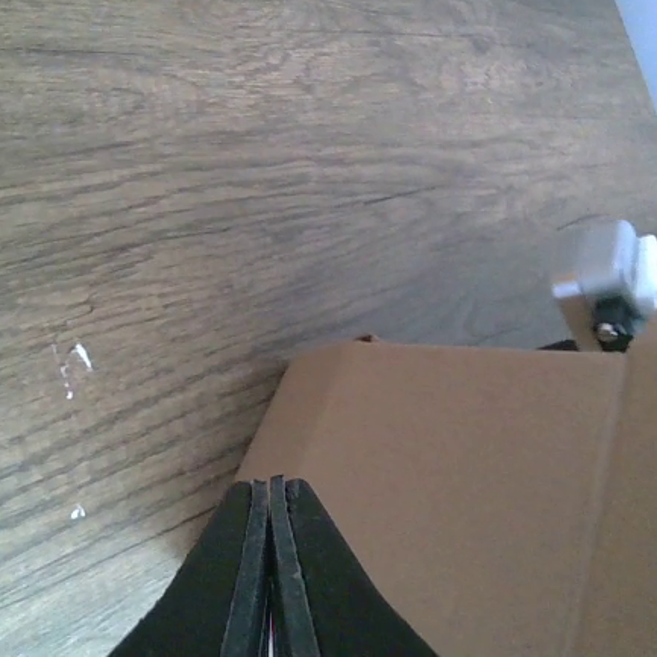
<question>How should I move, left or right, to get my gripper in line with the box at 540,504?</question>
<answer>right</answer>
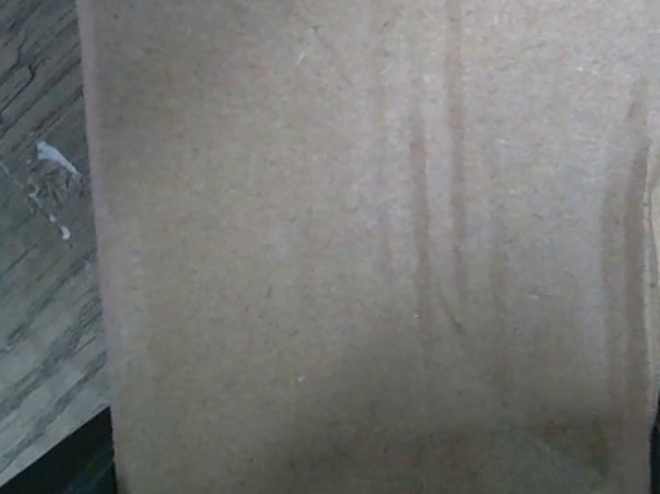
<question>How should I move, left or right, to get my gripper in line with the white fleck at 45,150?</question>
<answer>left</answer>
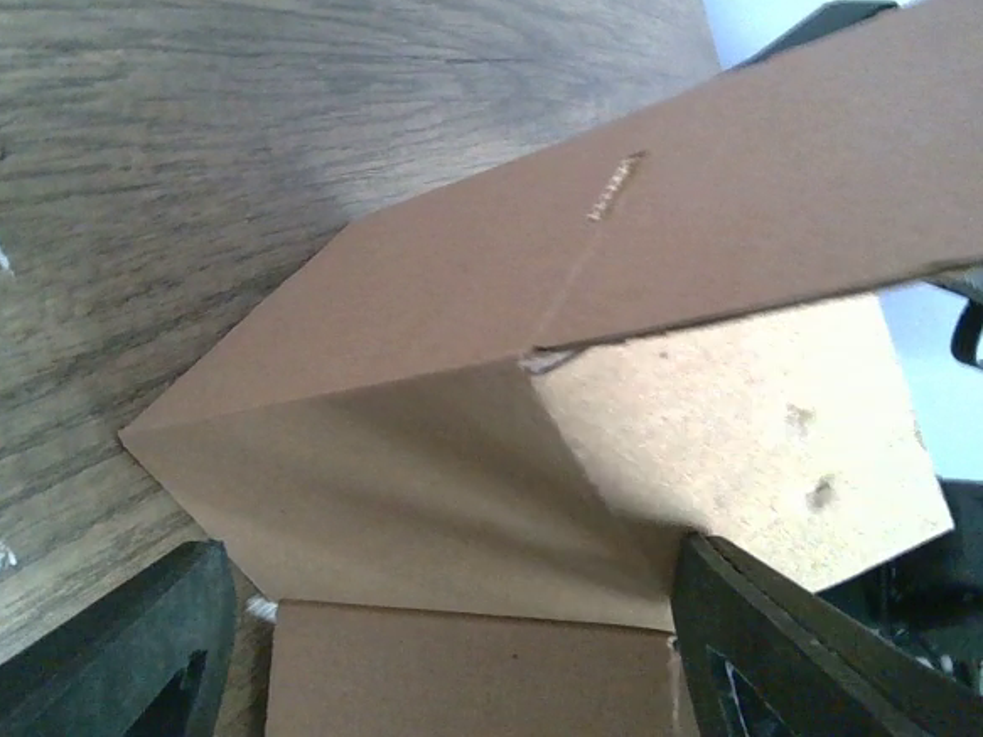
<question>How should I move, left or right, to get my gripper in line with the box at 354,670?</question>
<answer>left</answer>
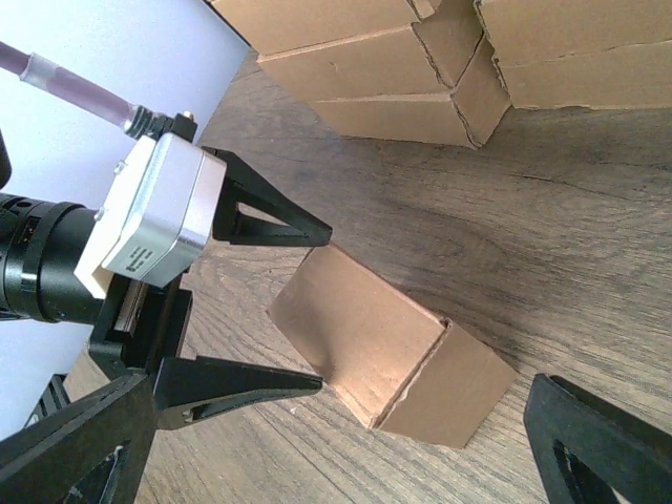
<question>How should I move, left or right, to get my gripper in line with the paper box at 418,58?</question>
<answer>right</answer>
